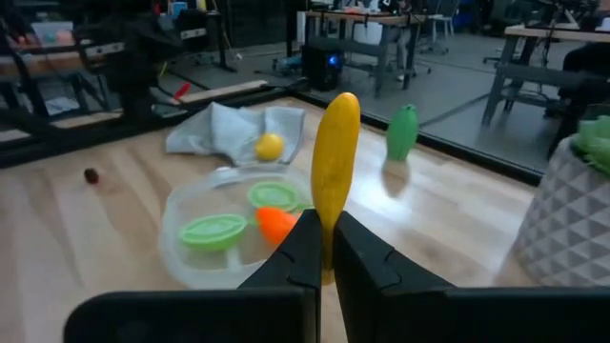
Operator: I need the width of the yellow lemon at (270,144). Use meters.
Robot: 0.045 meters
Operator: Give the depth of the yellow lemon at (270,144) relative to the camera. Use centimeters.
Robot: 50.6 centimeters
